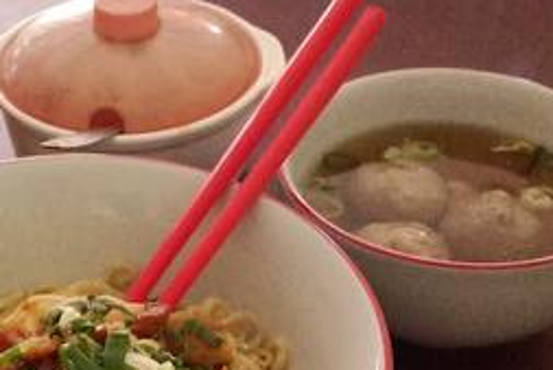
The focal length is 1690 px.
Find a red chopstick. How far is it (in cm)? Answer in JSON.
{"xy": [252, 136], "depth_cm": 52.1}
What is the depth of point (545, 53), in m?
0.673
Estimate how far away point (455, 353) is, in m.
0.535
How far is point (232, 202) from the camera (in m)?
0.516
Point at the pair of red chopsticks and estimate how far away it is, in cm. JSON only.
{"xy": [272, 149], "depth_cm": 51.6}
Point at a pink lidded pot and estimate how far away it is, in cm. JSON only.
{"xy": [130, 75], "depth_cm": 55.5}
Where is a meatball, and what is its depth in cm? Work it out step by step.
Pixel: (396, 193)
Endpoints: (344, 189), (446, 195)
Span in the image = √((446 − 344)² + (195 − 189)²) = 102 px
Actual span ≈ 3.4 cm
Distance from the camera = focal length × actual span ÷ span in the image = 1690 × 3.4 ÷ 102 = 56.3 cm
